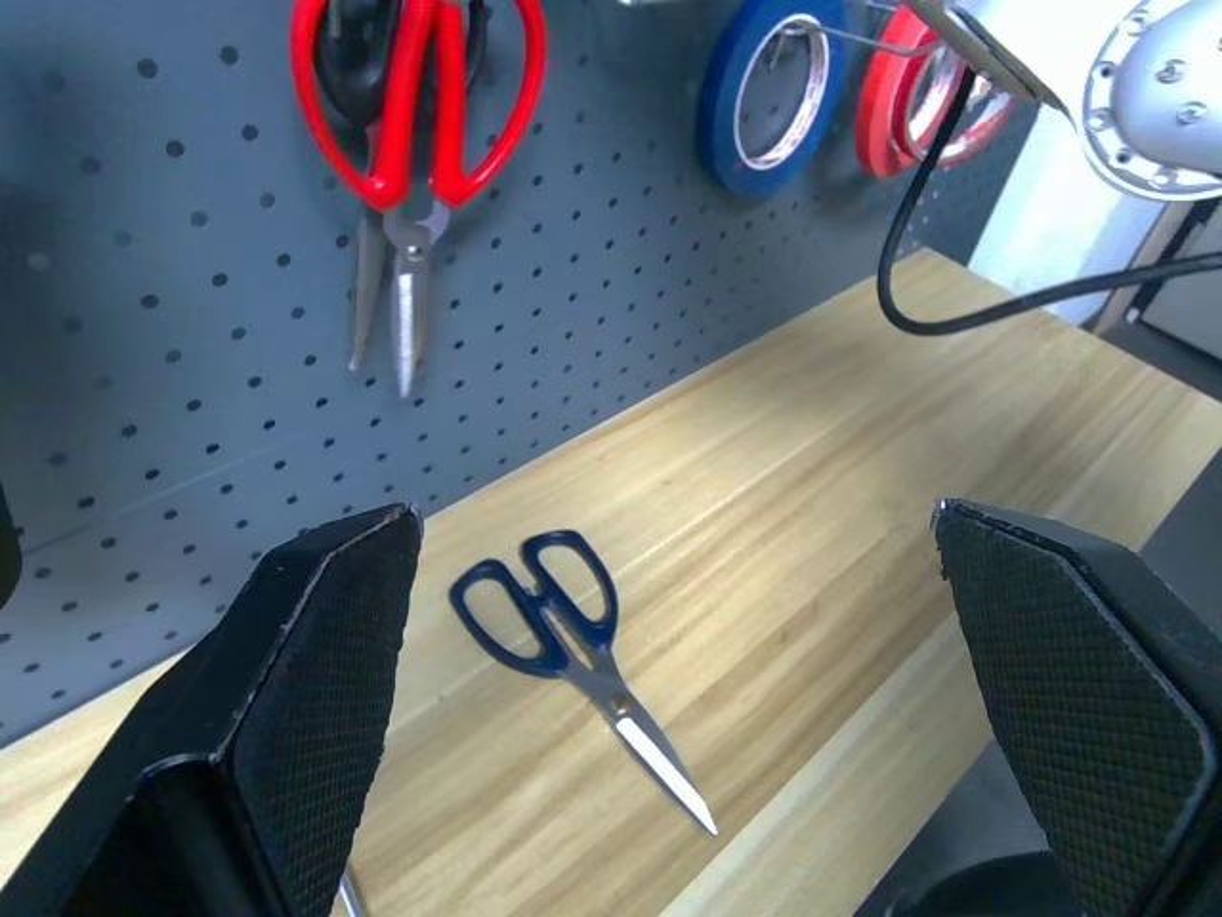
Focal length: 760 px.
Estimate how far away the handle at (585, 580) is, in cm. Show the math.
True size ≈ 3.7 cm
Endpoints: (552, 608), (604, 566)
Size in pixels = sqrt((604 - 552)^2 + (608 - 566)^2) = 67 px
Depth = focal length * true size / size in pixels = 760 * 3.7 / 67 = 42.0 cm
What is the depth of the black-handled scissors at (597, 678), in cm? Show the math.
True size ≈ 15.1 cm
Endpoints: (530, 588), (714, 834)
Size in pixels = sqrt((714 - 530)^2 + (834 - 588)^2) = 307 px
Depth = focal length * true size / size in pixels = 760 * 15.1 / 307 = 37.4 cm
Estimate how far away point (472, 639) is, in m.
0.38
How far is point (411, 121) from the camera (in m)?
0.25
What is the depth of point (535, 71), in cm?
26.2
